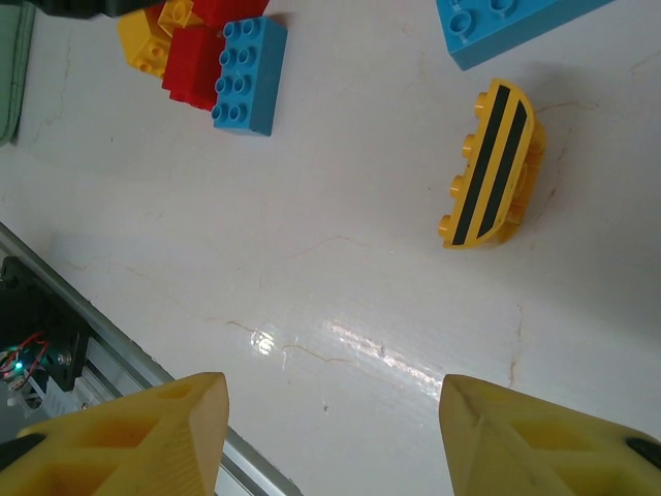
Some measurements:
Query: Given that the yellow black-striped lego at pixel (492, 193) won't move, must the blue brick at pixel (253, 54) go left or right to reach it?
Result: Right
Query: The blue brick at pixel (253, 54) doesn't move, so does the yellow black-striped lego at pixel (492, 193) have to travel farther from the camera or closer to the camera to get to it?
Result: Farther
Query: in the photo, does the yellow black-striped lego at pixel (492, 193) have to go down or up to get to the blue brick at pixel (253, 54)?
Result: Up
